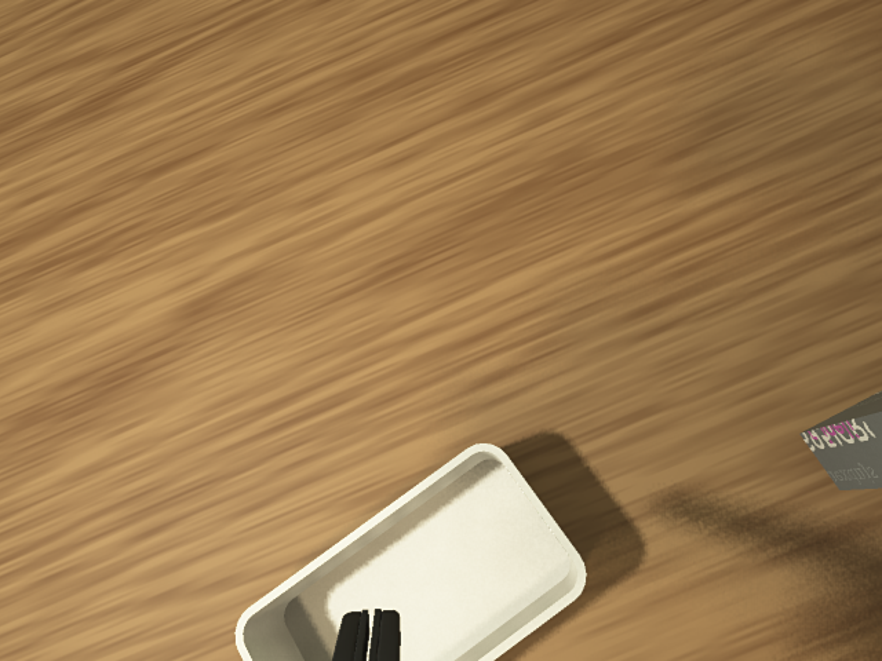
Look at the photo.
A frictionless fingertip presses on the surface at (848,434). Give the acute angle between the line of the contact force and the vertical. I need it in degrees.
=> 90
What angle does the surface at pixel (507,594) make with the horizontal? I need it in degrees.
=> 0
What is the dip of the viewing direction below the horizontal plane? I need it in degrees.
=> 72
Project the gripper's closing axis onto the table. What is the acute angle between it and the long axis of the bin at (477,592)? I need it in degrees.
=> 32
